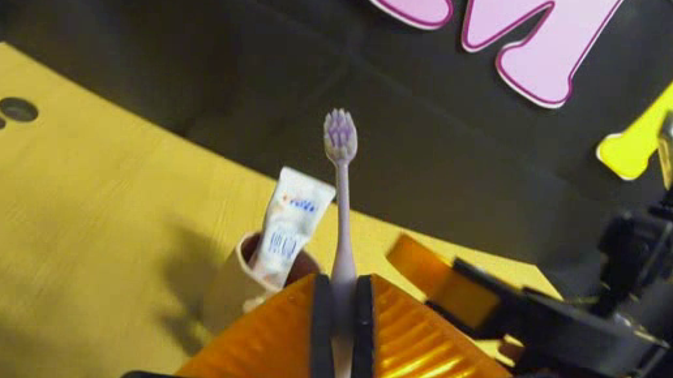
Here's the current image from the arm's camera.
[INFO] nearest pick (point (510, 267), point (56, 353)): Point (56, 353).
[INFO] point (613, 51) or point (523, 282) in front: Point (613, 51).
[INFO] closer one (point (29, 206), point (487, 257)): Point (29, 206).
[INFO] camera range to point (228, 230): 48.9 cm.
